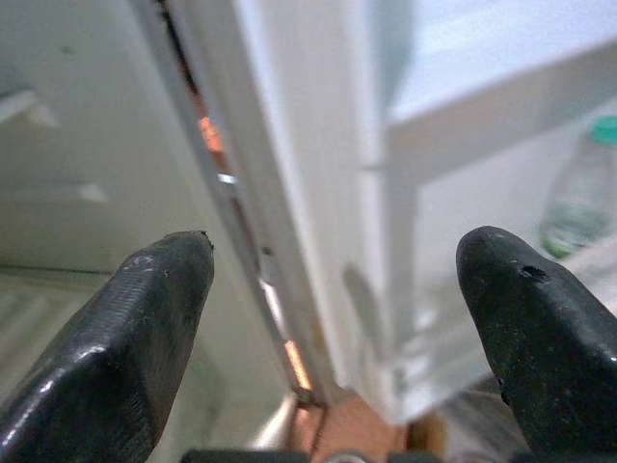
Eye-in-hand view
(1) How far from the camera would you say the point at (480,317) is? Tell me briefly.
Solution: 91 millimeters or so.
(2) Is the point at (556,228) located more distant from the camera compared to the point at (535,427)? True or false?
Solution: True
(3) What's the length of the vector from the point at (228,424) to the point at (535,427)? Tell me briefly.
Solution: roughly 495 millimeters
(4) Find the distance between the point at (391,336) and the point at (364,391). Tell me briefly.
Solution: About 66 millimeters, straight-line.
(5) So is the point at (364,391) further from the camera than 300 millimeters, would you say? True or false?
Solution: True
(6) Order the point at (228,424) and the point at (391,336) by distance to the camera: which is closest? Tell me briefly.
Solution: Looks like the point at (391,336).
